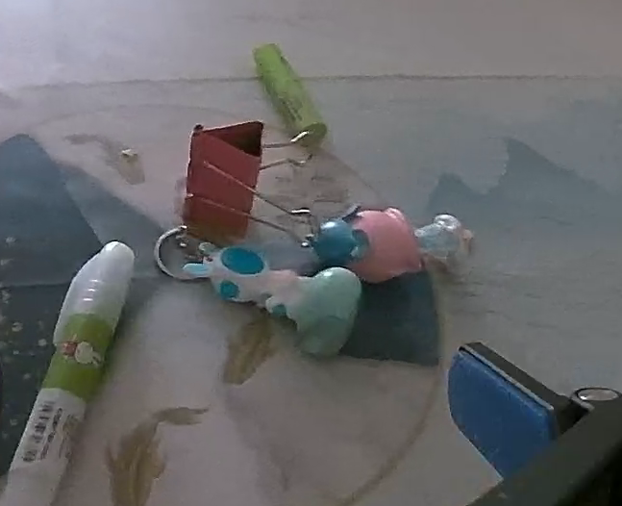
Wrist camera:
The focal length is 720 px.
### what is distance of the point at column 203, row 219 to the camera
I need it in cm.
It's roughly 33.9 cm from the lens.

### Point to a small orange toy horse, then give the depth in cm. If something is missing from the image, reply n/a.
n/a

### Judge whether the point at column 275, row 64 lies more than 60 cm away from the camera.
No

### Can the camera see the white pen-like tube right now?
Yes

### Point to the table, then give the depth in cm. If something is missing from the image, reply n/a.
column 570, row 76, 51.4 cm

### I'm wondering how far the red binder clip at column 224, row 177 is from the point at column 495, row 194. I need it in cm. If something is missing from the image, reply n/a.
Roughly 16.8 cm.

### At which pixel can you see a green cylinder, and how far away, in cm? If something is missing from the image, reply n/a.
column 288, row 87, 40.7 cm

